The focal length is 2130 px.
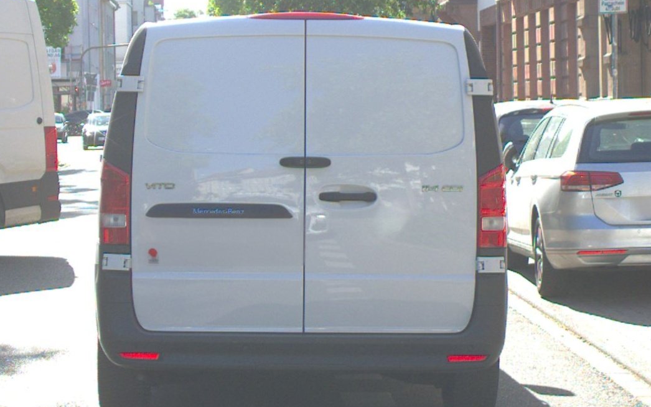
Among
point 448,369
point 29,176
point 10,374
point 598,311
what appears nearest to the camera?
point 448,369

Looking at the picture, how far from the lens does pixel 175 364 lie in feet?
30.3

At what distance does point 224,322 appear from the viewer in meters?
9.20

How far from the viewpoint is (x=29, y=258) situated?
2046 centimetres

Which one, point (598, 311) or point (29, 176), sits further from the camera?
point (29, 176)

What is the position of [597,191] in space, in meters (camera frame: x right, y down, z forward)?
(1.96, -0.09, 15.42)

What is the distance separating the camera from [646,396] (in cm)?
1138

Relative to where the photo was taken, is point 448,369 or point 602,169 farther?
point 602,169

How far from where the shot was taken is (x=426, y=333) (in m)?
9.24

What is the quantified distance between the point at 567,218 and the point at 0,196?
6.25m

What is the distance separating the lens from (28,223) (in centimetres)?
2023

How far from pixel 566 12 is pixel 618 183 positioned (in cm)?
3148

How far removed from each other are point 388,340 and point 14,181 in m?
11.5

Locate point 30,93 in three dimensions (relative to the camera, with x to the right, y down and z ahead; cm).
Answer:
(-280, -104, 2017)

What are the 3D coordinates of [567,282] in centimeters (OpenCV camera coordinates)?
(181, 59, 1600)

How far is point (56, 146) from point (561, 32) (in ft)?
89.9

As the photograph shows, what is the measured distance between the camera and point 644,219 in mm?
15293

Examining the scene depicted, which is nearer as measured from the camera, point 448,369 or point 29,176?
point 448,369

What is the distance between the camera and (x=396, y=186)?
920 centimetres

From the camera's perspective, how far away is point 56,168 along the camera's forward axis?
20.4 meters

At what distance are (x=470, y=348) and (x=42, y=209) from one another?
37.8 feet

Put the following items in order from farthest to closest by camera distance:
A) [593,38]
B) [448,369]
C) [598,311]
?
1. [593,38]
2. [598,311]
3. [448,369]

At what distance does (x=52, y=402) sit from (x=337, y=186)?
239 cm
